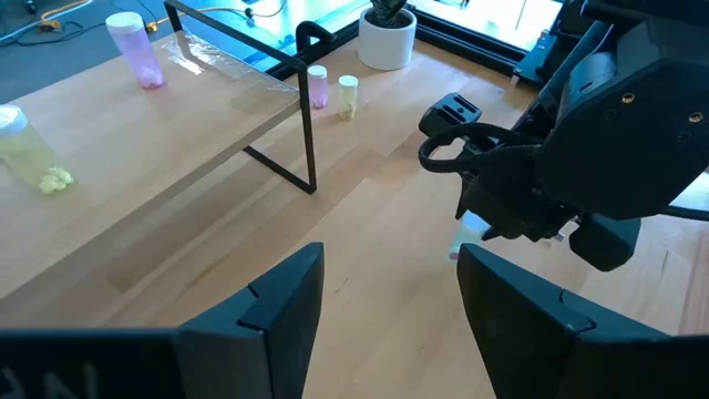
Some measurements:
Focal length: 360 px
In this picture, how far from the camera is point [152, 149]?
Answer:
29.3 cm.
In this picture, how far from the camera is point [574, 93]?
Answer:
16.4 cm.
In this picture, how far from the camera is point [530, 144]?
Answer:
23.5 cm.
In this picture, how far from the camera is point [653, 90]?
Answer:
13.6 cm.
